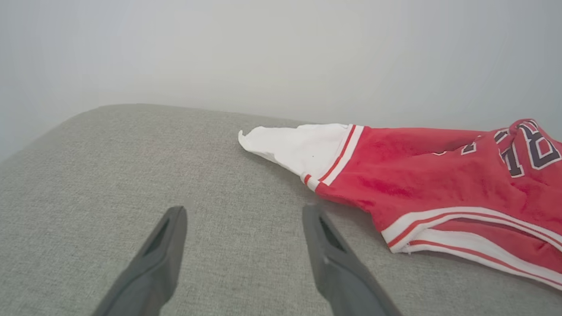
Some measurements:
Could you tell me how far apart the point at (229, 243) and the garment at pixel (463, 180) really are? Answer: 21.2 cm
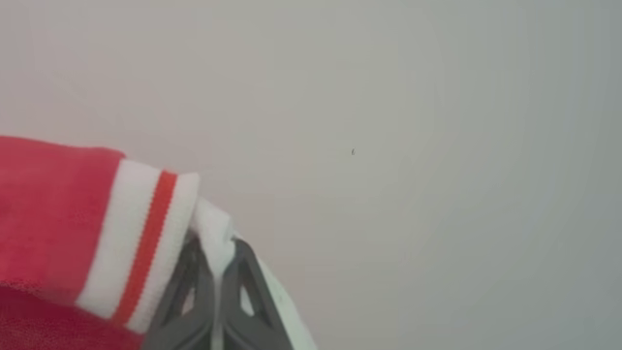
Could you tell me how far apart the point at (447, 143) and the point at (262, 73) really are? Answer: 10.3 cm
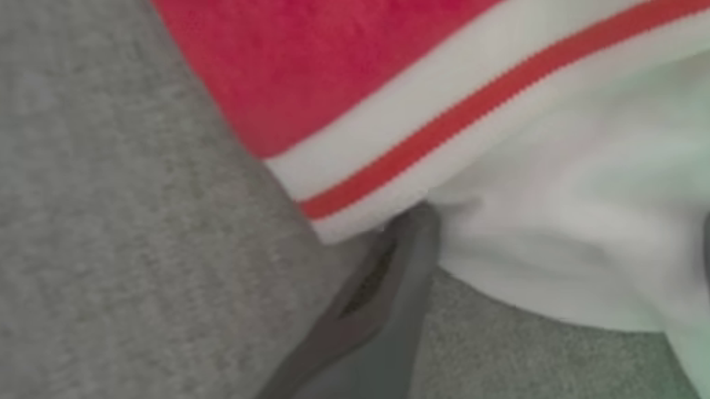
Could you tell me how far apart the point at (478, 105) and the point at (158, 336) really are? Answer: 5.2 cm
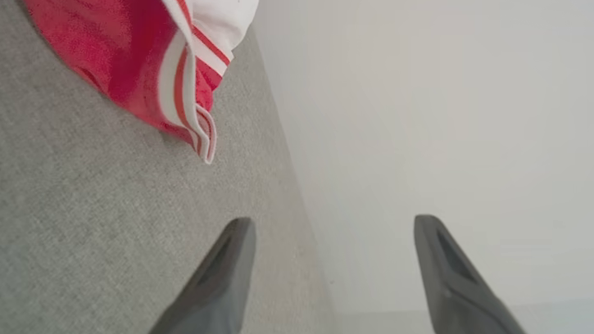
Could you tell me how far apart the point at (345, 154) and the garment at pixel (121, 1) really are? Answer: 50.9 cm
